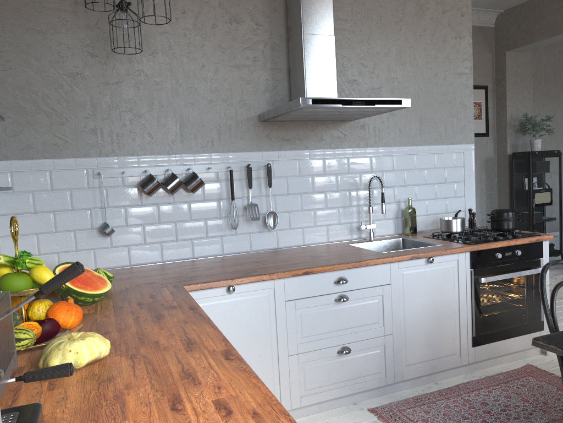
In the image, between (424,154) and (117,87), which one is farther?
(424,154)

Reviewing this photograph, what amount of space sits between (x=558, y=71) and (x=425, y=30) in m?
4.31

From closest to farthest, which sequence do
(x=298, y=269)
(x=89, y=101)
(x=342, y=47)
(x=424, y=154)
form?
(x=298, y=269), (x=89, y=101), (x=342, y=47), (x=424, y=154)

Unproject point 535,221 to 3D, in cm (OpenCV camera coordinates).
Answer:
(294, 12, 614)

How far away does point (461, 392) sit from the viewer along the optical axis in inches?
115

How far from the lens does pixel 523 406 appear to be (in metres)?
2.71

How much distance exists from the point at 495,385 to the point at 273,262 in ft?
5.14

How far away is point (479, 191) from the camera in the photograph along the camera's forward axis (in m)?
6.56

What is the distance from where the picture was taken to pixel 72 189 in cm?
281

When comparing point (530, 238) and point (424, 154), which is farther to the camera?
point (424, 154)

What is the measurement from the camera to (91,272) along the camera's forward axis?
217 centimetres

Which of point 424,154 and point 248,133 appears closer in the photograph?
point 248,133

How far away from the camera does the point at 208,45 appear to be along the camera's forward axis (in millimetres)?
3101

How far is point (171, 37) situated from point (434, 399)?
8.83 feet

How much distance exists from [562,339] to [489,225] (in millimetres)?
5193

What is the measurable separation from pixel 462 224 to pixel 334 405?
4.96 ft

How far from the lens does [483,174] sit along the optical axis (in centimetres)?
657

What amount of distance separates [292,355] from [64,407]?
1612mm

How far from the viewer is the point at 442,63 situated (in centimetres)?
381

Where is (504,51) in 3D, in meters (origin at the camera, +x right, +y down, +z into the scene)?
(2.64, -2.09, 6.37)

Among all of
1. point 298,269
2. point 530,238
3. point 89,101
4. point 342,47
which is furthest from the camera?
point 342,47

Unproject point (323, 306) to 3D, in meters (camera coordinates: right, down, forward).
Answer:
(0.11, 0.53, 2.70)

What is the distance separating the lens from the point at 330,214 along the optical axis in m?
3.46
